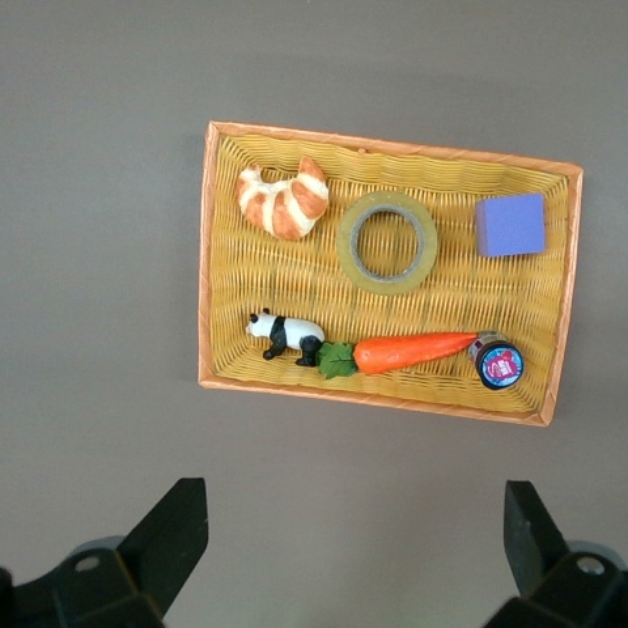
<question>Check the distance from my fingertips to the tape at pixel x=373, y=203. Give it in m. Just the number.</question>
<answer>0.424</answer>
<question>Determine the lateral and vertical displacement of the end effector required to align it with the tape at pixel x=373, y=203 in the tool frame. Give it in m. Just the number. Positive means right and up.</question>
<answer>-0.005, 0.153</answer>
